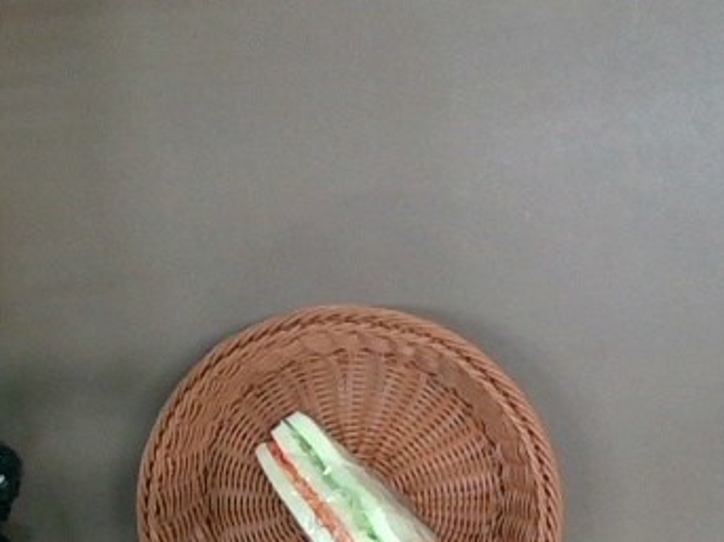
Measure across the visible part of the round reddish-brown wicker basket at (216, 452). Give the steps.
Physical size ~ 29.2 cm
Edge pixels: (138, 509), (560, 509)
Apparent size = 560 - 138 = 422 px
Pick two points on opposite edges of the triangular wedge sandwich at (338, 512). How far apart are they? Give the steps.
Physical size ~ 5.9 cm
Edge pixels: (310, 541), (374, 477)
Apparent size = sqrt((374 - 310)**2 + (541 - 477)**2) = 91 px
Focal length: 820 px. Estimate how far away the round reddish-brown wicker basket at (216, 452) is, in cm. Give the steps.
Distance = focal length * physical size / apparent size = 820 * 29.2 / 422 = 56.7 cm
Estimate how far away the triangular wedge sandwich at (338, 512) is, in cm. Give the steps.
Distance = focal length * physical size / apparent size = 820 * 5.9 / 91 = 53.2 cm
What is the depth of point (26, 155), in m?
0.58
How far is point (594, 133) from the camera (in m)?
0.58
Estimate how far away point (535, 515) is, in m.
0.57
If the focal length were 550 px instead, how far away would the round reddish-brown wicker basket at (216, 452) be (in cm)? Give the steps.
Distance = focal length * physical size / apparent size = 550 * 29.2 / 422 = 38.1 cm
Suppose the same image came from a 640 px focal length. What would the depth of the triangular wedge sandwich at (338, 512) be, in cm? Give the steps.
Distance = focal length * physical size / apparent size = 640 * 5.9 / 91 = 41.5 cm
